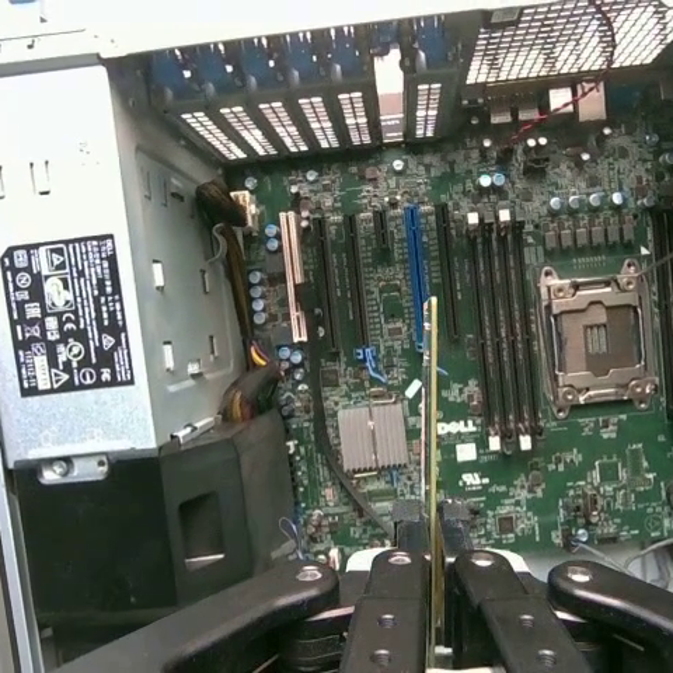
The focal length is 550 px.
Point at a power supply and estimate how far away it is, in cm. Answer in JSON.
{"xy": [79, 281], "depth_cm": 23.2}
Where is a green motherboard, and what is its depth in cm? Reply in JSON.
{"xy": [512, 478], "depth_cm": 37.9}
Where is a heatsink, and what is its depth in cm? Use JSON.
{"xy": [373, 439], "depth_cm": 37.1}
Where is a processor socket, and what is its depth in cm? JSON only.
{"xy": [596, 338], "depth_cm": 37.0}
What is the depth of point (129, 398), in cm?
23.5
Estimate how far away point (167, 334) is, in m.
0.260
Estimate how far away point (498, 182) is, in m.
0.363
